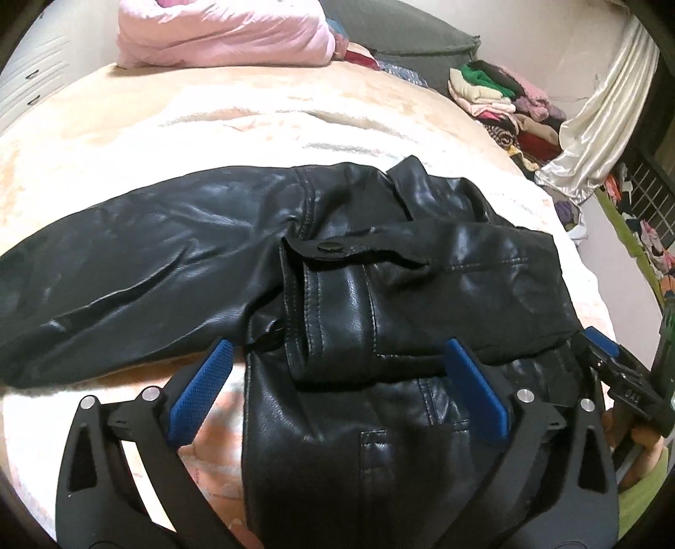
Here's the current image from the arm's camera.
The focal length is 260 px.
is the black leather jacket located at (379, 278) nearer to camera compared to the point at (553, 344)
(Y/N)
Y
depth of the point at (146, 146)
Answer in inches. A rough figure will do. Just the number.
9
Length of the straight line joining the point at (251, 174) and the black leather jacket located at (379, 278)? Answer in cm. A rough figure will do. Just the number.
15
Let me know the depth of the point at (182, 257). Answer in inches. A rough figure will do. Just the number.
6
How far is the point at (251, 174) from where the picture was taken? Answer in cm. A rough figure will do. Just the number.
22
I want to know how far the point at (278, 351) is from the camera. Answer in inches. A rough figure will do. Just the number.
6
